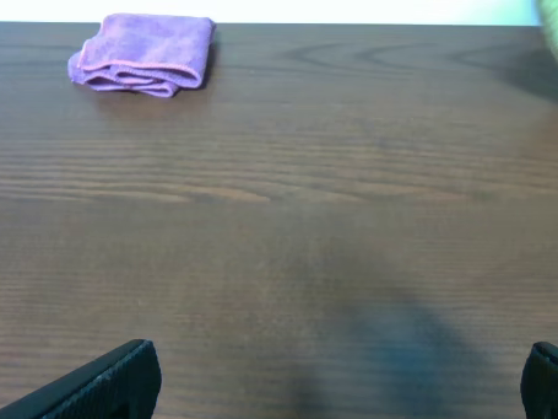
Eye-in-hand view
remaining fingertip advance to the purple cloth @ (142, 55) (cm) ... 36.5
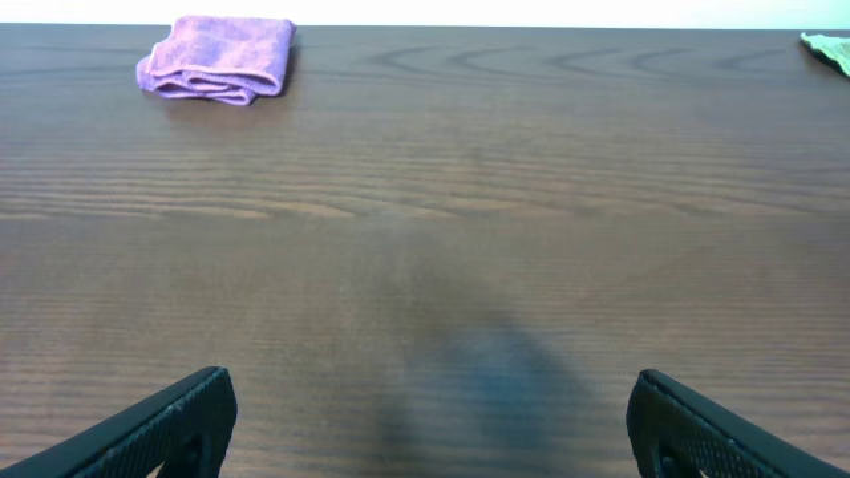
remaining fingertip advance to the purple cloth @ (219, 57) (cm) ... 37.1
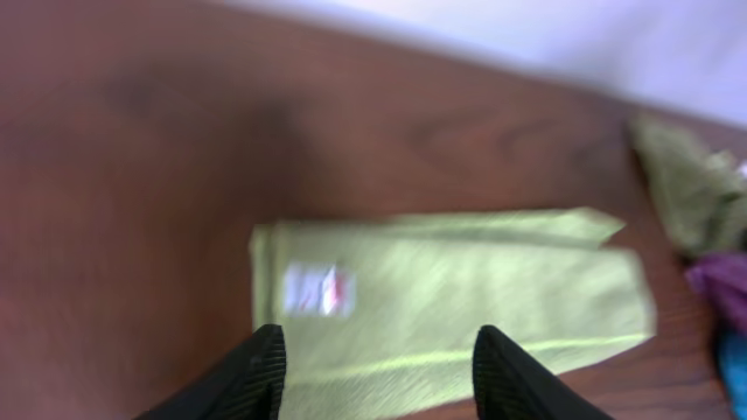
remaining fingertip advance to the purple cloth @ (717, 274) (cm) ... 23.9
